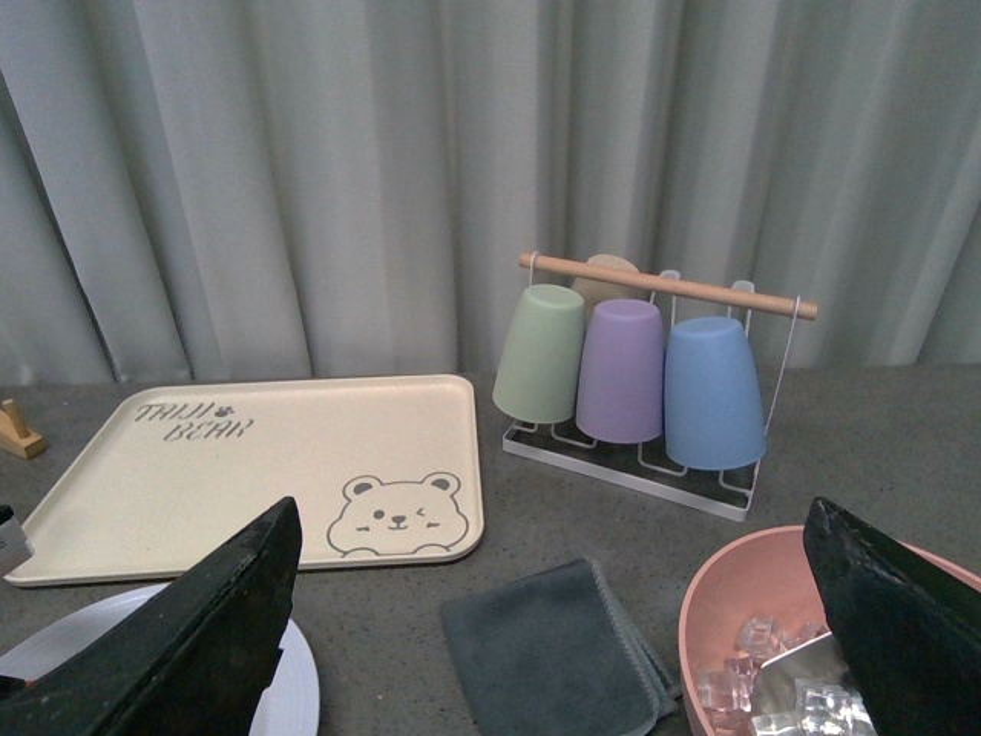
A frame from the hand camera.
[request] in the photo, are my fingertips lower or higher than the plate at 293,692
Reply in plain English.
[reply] The fingertips are higher in the photo.
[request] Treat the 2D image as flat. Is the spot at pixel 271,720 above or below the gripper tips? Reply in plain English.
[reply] The spot at pixel 271,720 appears below the gripper tips in the 2D image.
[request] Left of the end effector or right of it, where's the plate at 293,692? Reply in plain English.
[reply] To reach the plate at 293,692, the hand has to go left.
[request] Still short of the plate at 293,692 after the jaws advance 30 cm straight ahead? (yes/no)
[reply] No
